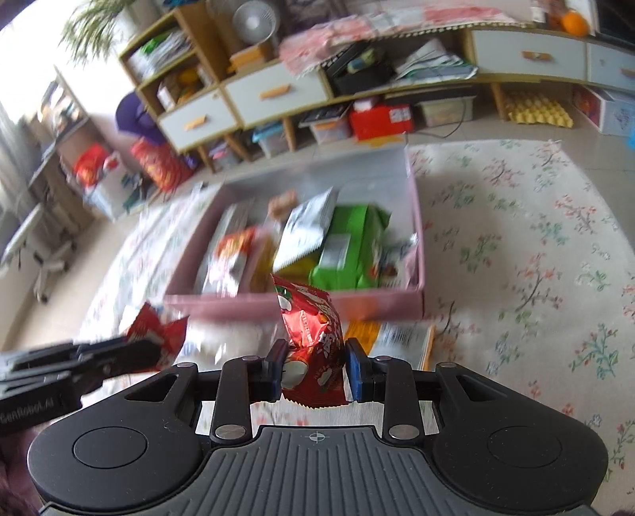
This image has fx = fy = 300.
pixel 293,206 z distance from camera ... 324 mm
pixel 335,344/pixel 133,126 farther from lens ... pixel 133,126
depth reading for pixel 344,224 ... 250 mm
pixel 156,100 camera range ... 1012 mm
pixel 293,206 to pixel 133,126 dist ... 1320 mm
